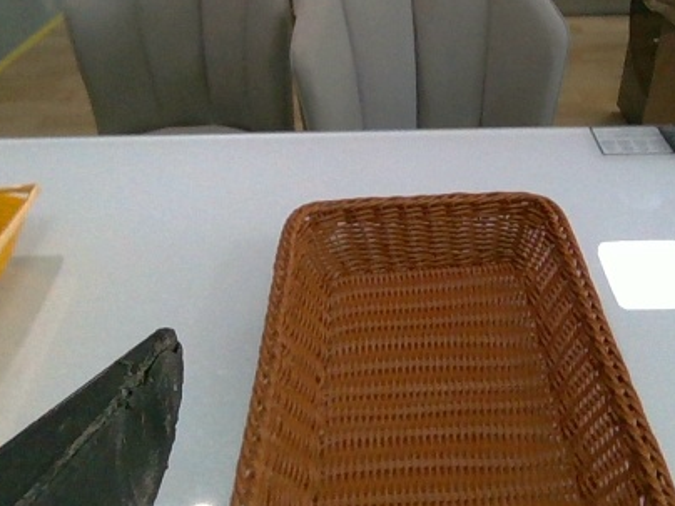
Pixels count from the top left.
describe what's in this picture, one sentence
A brown wicker basket sits on a white table with grey padded chairs behind it, part of a yellow object at the left edge and a dark gripper finger at the lower left.
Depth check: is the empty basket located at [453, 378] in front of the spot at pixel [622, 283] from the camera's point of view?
yes
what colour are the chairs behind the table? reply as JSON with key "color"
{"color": "grey"}
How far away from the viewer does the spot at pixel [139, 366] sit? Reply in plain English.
9.0 centimeters or so.
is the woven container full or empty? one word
empty
